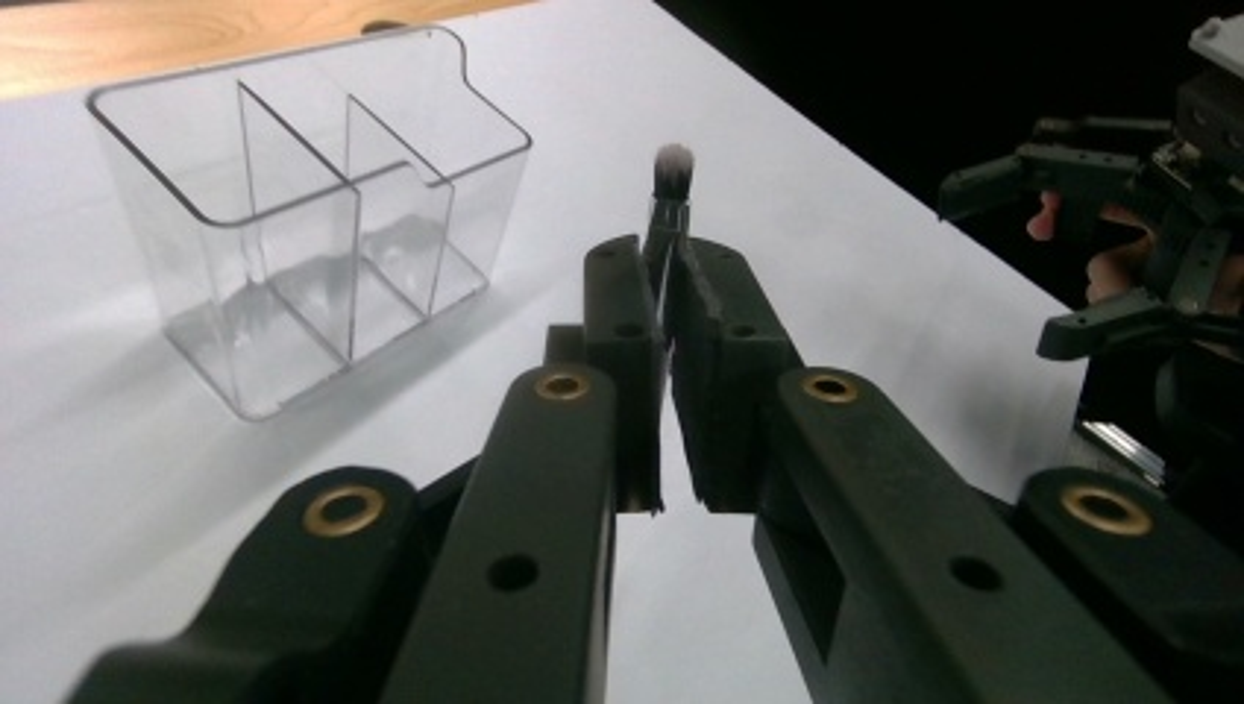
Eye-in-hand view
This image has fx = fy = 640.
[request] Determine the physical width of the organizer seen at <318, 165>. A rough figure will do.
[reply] 6 inches
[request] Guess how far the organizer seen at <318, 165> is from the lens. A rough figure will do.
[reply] 8 inches
